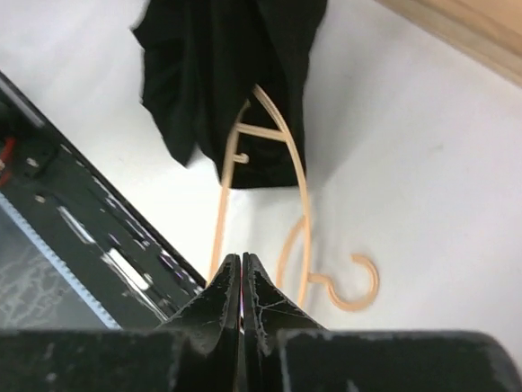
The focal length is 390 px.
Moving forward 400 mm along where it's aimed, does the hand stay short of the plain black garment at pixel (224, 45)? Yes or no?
No
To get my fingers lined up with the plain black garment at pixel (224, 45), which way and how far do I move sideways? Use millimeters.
Left by 18 mm
